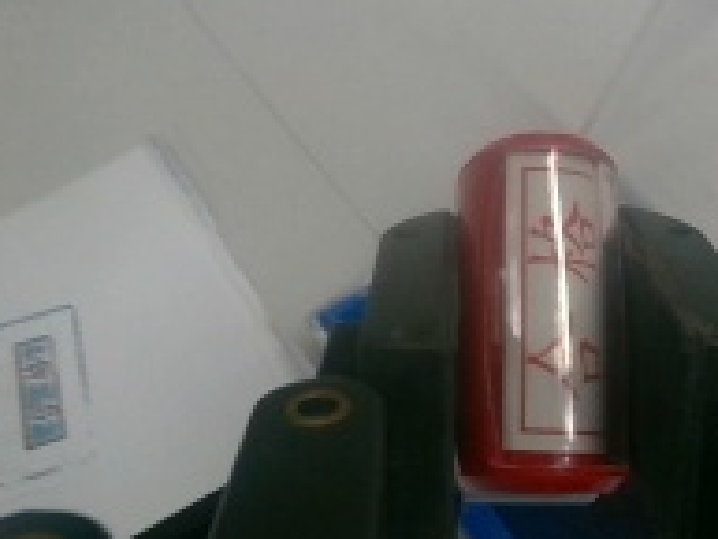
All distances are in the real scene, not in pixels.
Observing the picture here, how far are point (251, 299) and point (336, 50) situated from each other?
0.092 meters

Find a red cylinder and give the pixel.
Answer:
[533,310]

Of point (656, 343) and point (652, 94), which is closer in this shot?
point (656, 343)

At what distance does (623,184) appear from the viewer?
0.754ft

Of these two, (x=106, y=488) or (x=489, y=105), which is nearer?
(x=106, y=488)

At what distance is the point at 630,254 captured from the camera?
9.0 cm

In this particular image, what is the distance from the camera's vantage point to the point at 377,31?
0.267 m

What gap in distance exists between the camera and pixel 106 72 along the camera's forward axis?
0.267 meters

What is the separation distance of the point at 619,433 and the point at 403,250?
0.032m

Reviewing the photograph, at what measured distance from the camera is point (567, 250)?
0.091 metres

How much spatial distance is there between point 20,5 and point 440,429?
26.2 cm

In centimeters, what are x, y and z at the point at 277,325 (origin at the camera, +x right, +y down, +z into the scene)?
(-2.1, 1.5, 21.9)

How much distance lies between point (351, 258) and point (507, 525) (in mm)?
86

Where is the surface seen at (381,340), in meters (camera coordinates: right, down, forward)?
(0.002, 0.007, 0.078)

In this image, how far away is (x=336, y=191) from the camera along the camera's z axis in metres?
0.238

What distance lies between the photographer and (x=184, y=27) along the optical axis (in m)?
0.274

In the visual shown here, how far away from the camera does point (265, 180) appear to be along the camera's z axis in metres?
0.242
